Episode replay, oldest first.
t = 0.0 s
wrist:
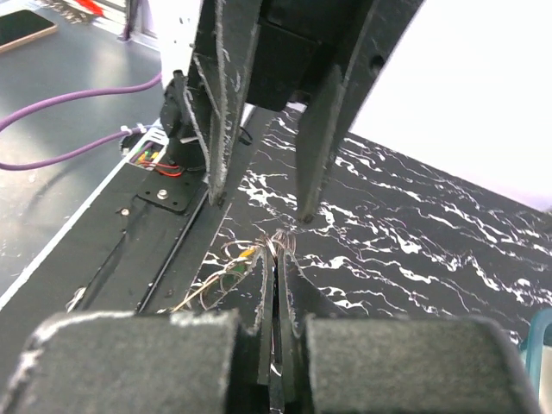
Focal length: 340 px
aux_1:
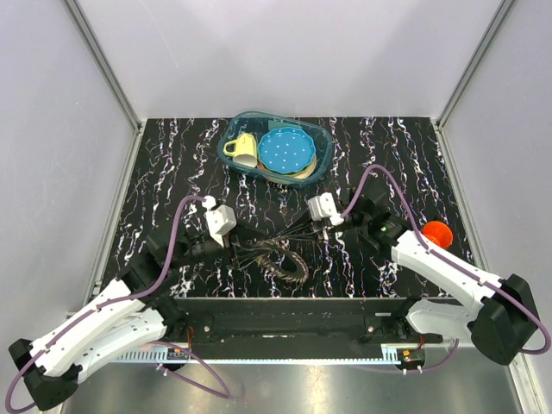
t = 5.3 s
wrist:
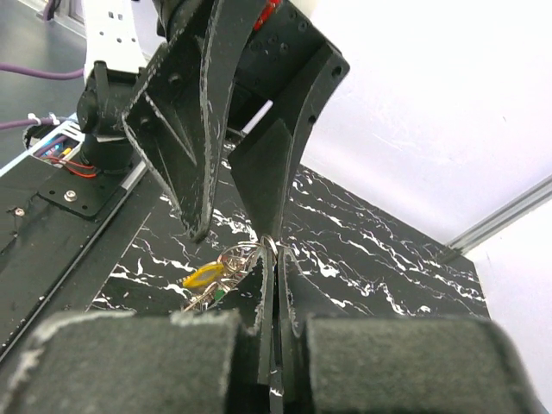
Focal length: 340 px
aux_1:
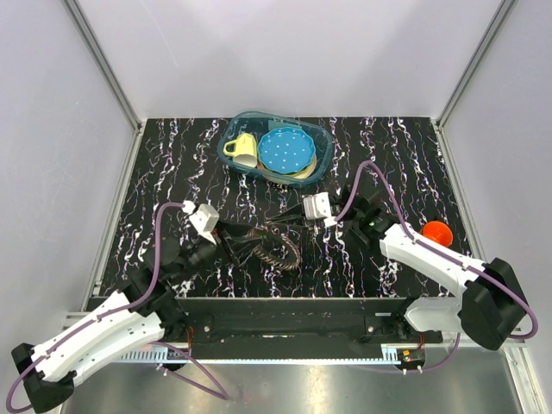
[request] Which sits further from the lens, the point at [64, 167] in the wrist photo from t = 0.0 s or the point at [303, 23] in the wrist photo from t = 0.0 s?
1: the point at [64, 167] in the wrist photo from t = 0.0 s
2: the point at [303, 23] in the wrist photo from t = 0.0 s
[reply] 1
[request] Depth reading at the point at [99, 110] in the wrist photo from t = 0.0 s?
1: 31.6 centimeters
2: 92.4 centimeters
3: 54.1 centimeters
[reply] 3
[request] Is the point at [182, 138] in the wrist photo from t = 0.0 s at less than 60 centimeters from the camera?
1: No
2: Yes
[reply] 2
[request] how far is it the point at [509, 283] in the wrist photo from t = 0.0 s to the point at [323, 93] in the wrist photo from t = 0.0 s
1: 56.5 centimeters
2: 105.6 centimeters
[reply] 1
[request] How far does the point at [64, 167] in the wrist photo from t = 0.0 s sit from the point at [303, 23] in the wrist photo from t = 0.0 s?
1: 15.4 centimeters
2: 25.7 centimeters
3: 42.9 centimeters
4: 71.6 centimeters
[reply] 3
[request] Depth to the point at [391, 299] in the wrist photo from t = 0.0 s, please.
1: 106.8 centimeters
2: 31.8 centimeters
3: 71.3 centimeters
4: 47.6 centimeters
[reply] 4
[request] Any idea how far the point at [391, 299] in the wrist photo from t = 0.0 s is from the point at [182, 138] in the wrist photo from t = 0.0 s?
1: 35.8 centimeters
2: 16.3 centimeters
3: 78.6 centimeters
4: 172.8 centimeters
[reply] 1
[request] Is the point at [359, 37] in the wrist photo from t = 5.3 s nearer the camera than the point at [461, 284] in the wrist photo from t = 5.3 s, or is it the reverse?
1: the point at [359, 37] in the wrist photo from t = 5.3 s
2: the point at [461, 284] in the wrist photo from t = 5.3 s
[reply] 1
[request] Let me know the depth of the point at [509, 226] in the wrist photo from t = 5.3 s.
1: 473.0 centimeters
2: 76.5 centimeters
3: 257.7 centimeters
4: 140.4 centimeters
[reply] 2
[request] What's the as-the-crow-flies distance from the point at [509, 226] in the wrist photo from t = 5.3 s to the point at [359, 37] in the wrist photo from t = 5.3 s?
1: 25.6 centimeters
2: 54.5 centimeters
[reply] 2
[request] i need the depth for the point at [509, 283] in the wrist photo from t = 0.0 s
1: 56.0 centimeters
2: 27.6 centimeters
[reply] 1
